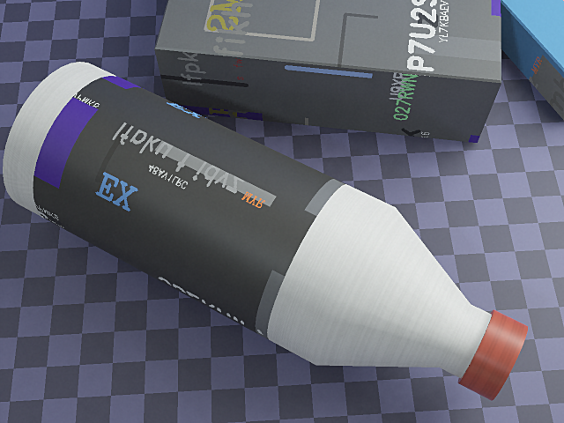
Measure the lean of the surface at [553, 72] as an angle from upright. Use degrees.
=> 0
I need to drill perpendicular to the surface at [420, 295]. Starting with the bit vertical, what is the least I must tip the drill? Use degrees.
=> 27
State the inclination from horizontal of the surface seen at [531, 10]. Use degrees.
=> 0
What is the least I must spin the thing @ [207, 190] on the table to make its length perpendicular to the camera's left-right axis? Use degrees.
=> 60
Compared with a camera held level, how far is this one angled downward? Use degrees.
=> 62
